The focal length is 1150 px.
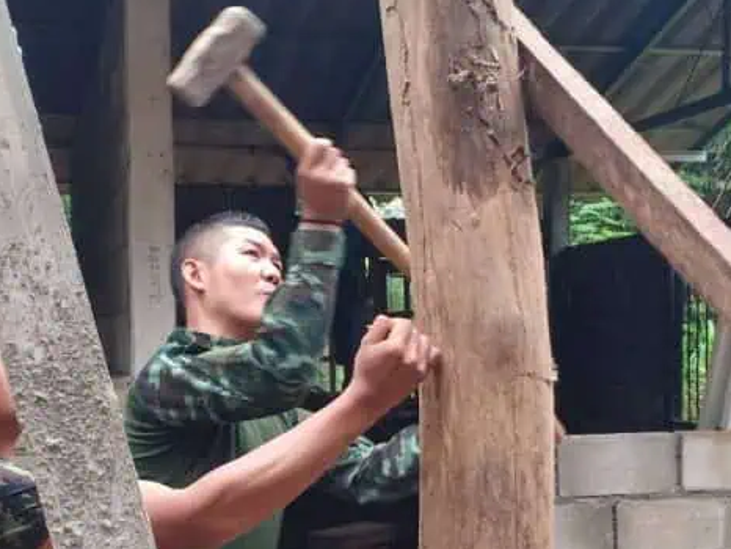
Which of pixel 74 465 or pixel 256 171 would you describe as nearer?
pixel 74 465

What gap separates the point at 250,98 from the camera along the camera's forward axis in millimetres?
1986

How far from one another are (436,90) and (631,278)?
18.0ft

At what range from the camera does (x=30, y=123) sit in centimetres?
113

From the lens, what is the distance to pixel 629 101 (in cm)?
733

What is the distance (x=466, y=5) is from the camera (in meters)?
1.64

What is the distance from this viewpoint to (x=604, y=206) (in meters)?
14.2

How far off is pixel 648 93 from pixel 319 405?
110 inches

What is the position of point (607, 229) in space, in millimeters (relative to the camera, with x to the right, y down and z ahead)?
(2960, -528, 14343)

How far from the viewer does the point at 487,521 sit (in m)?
1.57

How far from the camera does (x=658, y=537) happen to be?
4.15 m

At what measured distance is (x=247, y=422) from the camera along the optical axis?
2376 mm

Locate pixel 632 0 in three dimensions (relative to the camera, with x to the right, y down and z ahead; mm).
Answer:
(1288, -1313, 5777)

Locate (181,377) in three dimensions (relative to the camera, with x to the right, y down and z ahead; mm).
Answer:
(-341, 190, 2102)

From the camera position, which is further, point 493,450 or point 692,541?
point 692,541

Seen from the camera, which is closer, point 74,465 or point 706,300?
point 74,465

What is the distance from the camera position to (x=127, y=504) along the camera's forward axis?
110 centimetres

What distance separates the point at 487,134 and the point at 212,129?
6149mm

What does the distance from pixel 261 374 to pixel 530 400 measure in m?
0.55

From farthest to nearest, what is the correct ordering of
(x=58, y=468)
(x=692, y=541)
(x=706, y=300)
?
(x=692, y=541), (x=706, y=300), (x=58, y=468)

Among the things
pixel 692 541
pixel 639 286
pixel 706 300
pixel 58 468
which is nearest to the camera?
pixel 58 468

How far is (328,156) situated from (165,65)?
2.45 meters

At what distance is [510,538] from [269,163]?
6699mm
